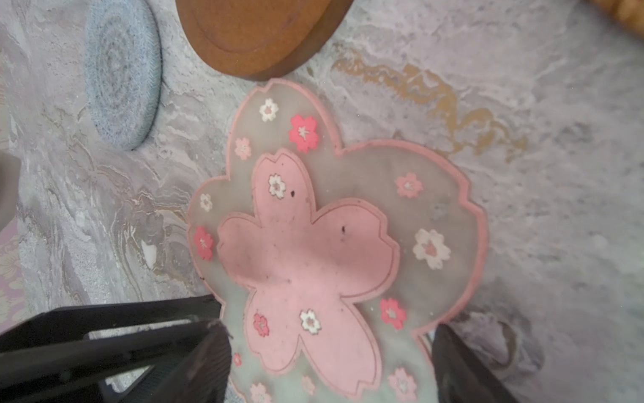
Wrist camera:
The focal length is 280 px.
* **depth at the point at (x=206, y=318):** 16.0 cm
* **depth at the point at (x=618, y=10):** 6.1 cm
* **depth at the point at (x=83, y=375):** 9.4 cm
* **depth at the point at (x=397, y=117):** 9.7 cm
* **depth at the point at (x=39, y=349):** 9.6 cm
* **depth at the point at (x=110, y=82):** 20.2 cm
